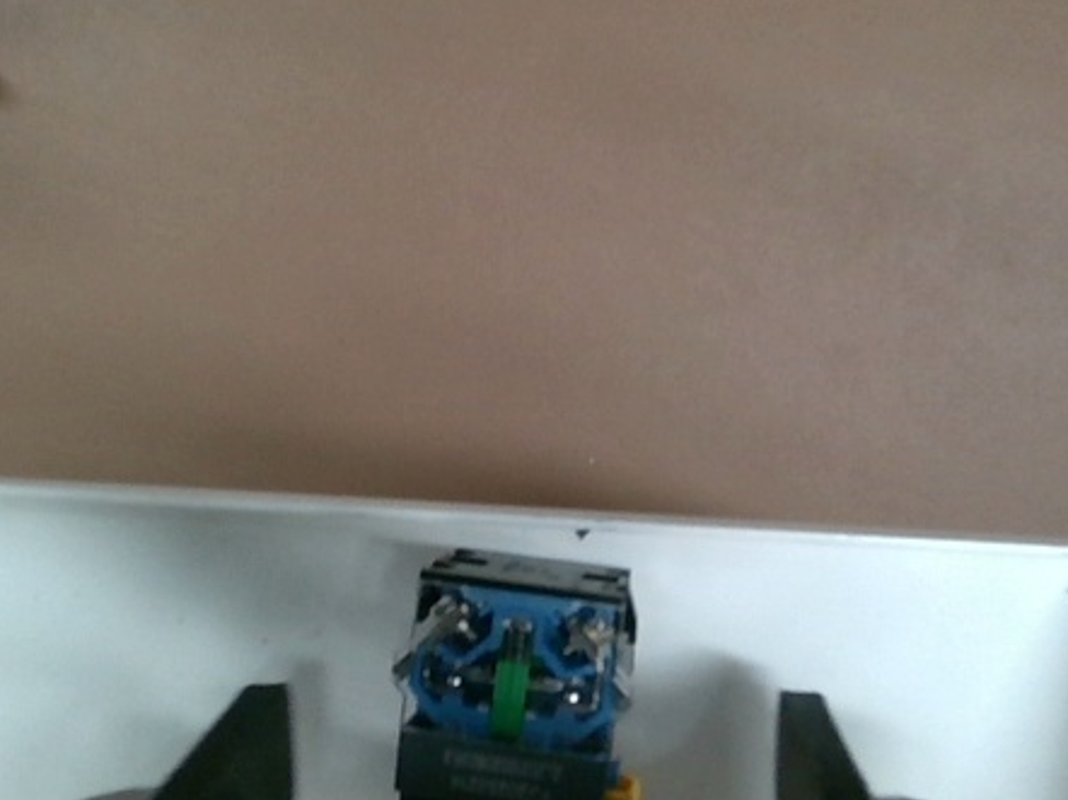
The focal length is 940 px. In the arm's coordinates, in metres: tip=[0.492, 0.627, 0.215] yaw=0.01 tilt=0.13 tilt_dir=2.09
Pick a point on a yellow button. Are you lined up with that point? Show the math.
Yellow button: pixel (518, 728)
Where the gripper would land: (541, 718)
Gap right in the picture: about -0.001 m
Gap up in the picture: about 0.005 m
Picture right, in the arm's axes = (cos(yaw), sin(yaw)) = (cos(0.01), sin(0.01)) = (1.000, 0.010)
Picture up, in the arm's axes = (-sin(yaw), cos(yaw)) = (-0.010, 1.000)
Move = gap right * picture right + gap up * picture up = -0.001 * (1.000, 0.010) + 0.005 * (-0.010, 1.000) = (-0.001, 0.005) m
New position = tip + move = (0.492, 0.627) + (-0.001, 0.005) = (0.491, 0.632) m
Length of the move = sqrt((-0.001)^2 + 0.005^2) = 0.005 m
Lined up (within 0.02 m)? 0.005 < 0.02, so yes
